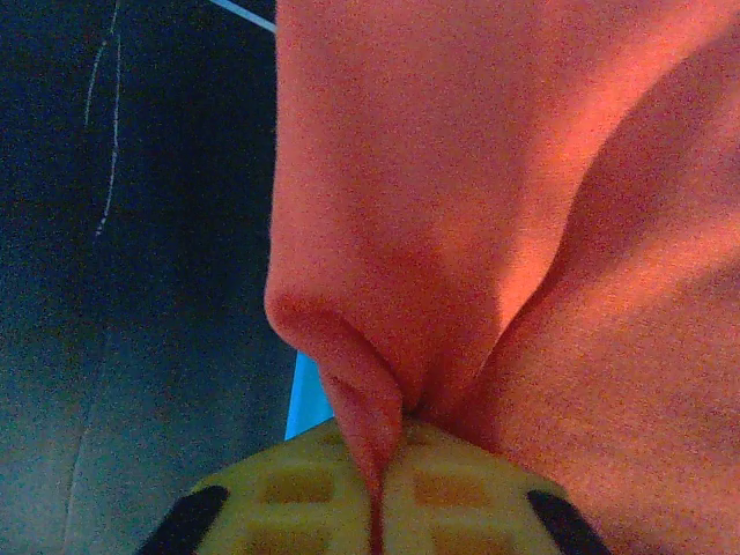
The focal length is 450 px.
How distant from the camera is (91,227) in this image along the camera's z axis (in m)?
0.138

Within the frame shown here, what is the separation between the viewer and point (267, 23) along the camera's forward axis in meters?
0.168

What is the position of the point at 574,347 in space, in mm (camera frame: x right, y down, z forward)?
(45, 15, 98)

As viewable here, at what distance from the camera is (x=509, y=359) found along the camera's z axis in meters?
0.100

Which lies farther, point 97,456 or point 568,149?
point 97,456

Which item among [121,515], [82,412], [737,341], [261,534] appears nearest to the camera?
[261,534]

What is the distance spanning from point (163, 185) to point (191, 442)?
10.5 cm

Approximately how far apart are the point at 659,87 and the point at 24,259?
0.167 m

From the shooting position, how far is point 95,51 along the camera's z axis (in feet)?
0.418

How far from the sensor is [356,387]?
0.072 m

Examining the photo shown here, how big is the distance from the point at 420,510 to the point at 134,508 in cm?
16.1

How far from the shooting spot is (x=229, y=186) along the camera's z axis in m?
0.172

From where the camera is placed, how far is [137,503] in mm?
173

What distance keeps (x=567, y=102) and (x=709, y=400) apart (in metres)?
0.069

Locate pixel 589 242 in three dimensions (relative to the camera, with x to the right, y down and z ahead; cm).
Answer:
(4.8, -0.8, 9.9)

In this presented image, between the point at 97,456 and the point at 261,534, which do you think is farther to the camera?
the point at 97,456

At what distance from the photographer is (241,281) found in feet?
0.612
